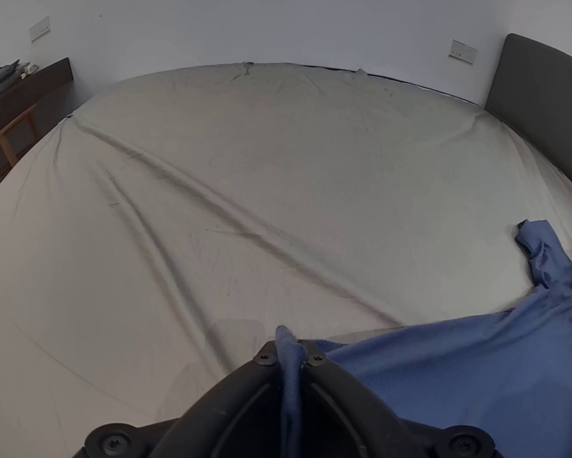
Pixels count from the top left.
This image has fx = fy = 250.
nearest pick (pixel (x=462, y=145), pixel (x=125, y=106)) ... Pixel (x=462, y=145)
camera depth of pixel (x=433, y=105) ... 73.4 cm
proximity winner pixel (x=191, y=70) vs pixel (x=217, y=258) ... Pixel (x=217, y=258)
